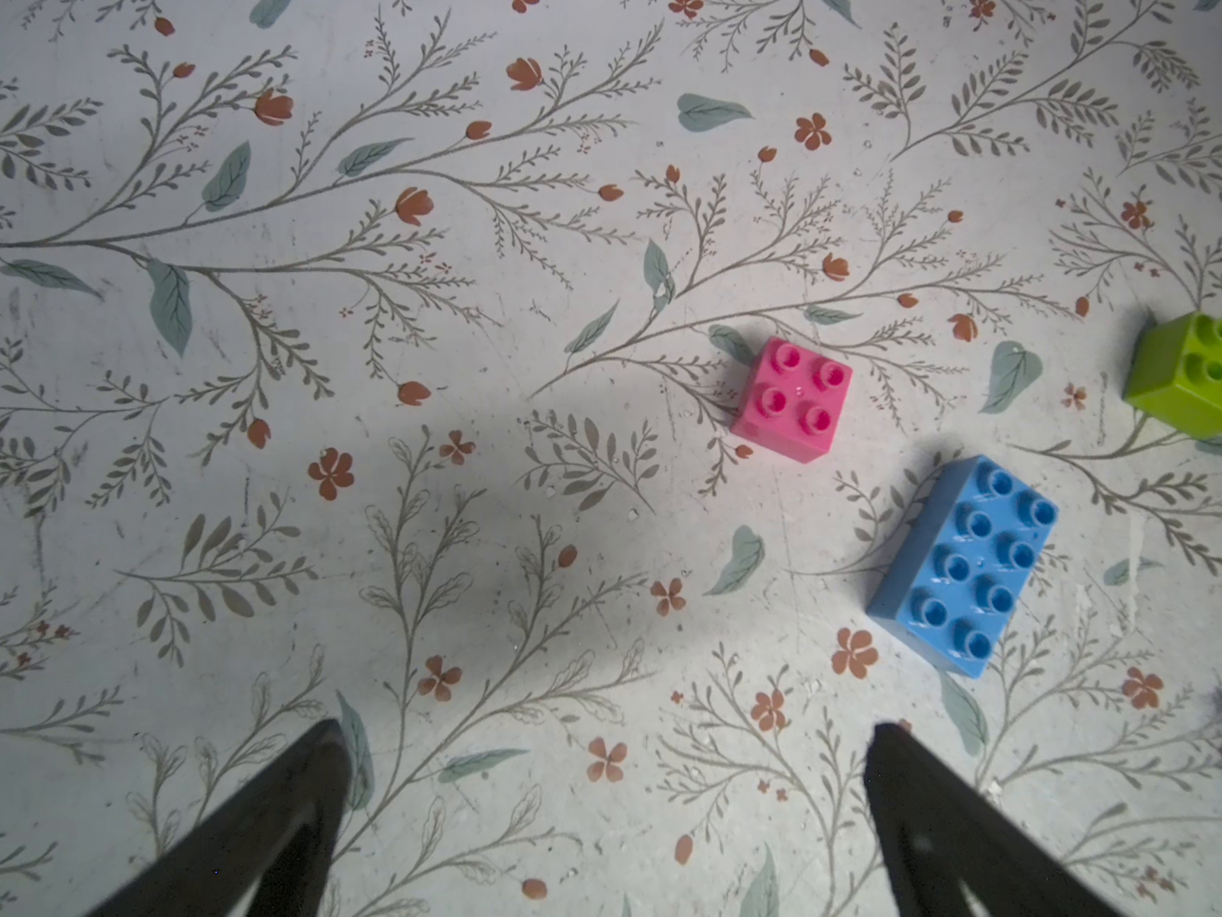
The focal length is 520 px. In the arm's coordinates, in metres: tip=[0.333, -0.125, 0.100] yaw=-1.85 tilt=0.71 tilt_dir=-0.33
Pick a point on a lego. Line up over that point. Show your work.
Lego: at (1204, 371)
Where the gripper would land: (607, 678)
Offset right in the image: about 0.211 m
Offset up in the image: about 0.098 m
Image right, in the arm's axes = (cos(yaw), sin(yaw)) = (cos(-1.85), sin(-1.85)) = (-0.276, -0.961)
Image up, in the arm's axes = (-sin(yaw), cos(yaw)) = (0.961, -0.276)
Move = offset right * image right + offset up * image up = 0.211 * (-0.276, -0.961) + 0.098 * (0.961, -0.276) = (0.036, -0.230) m
Goal = tip + move = (0.333, -0.125) + (0.036, -0.230) = (0.369, -0.355) m
Length of the move = sqrt(0.036^2 + (-0.230)^2) = 0.233 m
Lined up before the move (within 0.02 m)? 0.233 >= 0.02, so no
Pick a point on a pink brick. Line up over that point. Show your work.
Pink brick: at (796, 387)
Where the gripper would land: (607, 678)
Offset right in the image: about 0.066 m
Offset up in the image: about 0.093 m
Image right, in the arm's axes = (cos(yaw), sin(yaw)) = (cos(-1.85), sin(-1.85)) = (-0.276, -0.961)
Image up, in the arm's axes = (-sin(yaw), cos(yaw)) = (0.961, -0.276)
Move = offset right * image right + offset up * image up = 0.066 * (-0.276, -0.961) + 0.093 * (0.961, -0.276) = (0.071, -0.089) m
Goal = tip + move = (0.333, -0.125) + (0.071, -0.089) = (0.404, -0.214) m
Length of the move = sqrt(0.071^2 + (-0.089)^2) = 0.114 m
Lined up before the move (within 0.02 m)? 0.114 >= 0.02, so no
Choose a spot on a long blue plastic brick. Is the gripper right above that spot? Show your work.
Long blue plastic brick: at (960, 571)
Where the gripper would land: (607, 678)
Offset right in the image: about 0.116 m
Offset up in the image: about 0.033 m
Image right, in the arm's axes = (cos(yaw), sin(yaw)) = (cos(-1.85), sin(-1.85)) = (-0.276, -0.961)
Image up, in the arm's axes = (-sin(yaw), cos(yaw)) = (0.961, -0.276)
Move = offset right * image right + offset up * image up = 0.116 * (-0.276, -0.961) + 0.033 * (0.961, -0.276) = (0.000, -0.121) m
Goal = tip + move = (0.333, -0.125) + (0.000, -0.121) = (0.333, -0.246) m
Length of the move = sqrt(0.000^2 + (-0.121)^2) = 0.121 m
Lined up (within 0.02 m)? 0.121 >= 0.02, so no
